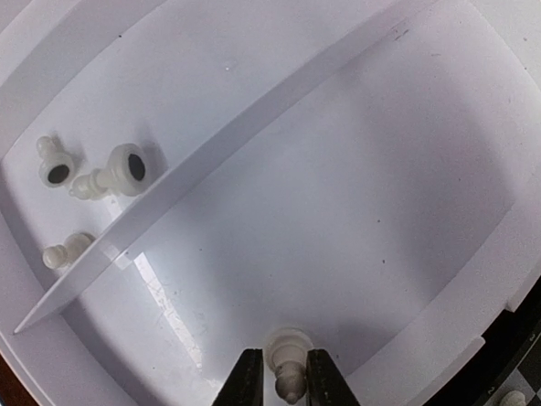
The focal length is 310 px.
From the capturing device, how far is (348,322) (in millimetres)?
113

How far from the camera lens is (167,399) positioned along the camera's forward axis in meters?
0.111

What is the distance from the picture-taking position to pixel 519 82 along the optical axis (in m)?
0.117

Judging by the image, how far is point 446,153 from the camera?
115 mm

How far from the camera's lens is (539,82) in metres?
0.114

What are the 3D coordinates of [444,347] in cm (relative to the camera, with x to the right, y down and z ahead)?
(5.7, 4.8, 8.4)

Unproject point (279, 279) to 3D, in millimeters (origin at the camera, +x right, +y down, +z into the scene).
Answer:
(3, 28, 113)

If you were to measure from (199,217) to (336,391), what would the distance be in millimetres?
76

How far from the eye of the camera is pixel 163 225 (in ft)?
0.373

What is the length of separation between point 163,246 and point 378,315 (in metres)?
0.088

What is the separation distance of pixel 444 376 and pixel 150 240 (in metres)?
0.114

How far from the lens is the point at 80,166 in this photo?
11.5 centimetres

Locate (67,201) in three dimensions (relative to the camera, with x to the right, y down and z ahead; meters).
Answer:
(-0.087, 0.000, 0.114)

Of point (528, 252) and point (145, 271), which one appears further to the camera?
point (145, 271)

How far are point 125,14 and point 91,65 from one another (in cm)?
2.8

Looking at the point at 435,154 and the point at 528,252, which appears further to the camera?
the point at 435,154

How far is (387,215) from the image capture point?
11.4cm

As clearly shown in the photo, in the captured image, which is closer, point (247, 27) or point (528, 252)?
point (528, 252)

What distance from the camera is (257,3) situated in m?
0.118

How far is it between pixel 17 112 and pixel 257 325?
0.140 metres

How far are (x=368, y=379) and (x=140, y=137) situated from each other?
12.9 cm
